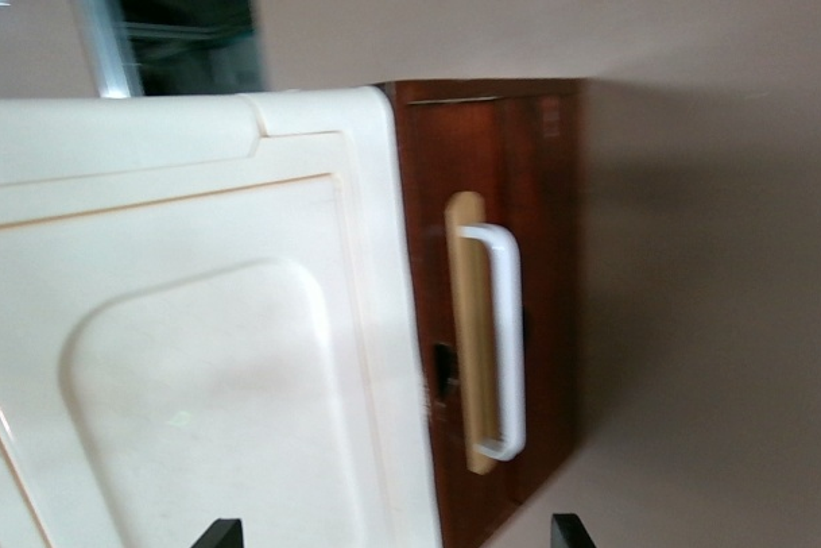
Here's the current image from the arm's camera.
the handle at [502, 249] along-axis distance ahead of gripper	16.6 cm
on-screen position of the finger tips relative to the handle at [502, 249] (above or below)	below
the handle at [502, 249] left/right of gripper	right
